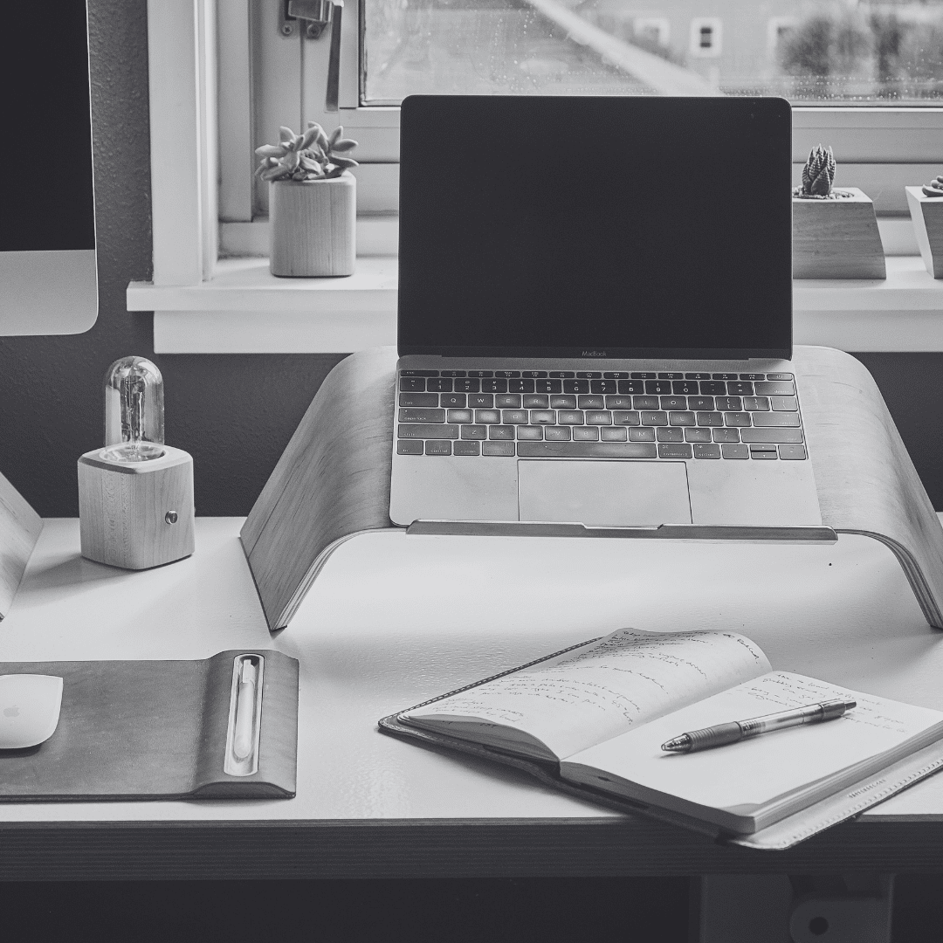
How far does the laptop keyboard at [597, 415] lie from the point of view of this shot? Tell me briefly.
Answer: Depth: 125 centimeters.
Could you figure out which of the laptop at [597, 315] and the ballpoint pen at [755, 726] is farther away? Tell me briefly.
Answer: Farther: the laptop
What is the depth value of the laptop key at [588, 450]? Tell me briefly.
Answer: The depth is 122 centimeters.
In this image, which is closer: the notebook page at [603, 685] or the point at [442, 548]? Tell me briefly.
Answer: The notebook page at [603, 685] is closer to the camera.
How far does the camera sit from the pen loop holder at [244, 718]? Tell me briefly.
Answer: Maybe 105 centimeters.
